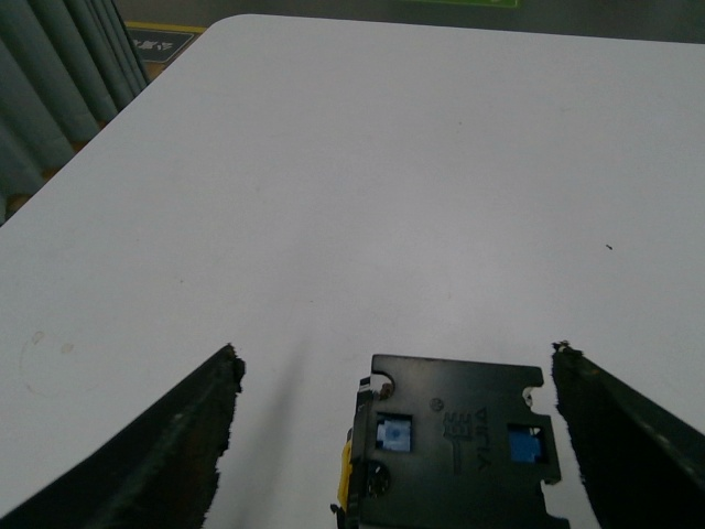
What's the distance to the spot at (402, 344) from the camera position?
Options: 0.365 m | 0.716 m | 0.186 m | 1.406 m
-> 0.186 m
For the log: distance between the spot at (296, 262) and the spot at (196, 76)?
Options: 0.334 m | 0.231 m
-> 0.231 m
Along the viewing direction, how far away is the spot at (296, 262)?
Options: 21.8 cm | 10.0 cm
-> 21.8 cm
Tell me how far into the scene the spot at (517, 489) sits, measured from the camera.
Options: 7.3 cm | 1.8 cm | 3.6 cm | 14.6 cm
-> 7.3 cm
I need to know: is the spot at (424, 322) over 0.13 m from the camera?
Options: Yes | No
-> Yes
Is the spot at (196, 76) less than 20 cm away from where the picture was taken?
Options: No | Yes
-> No
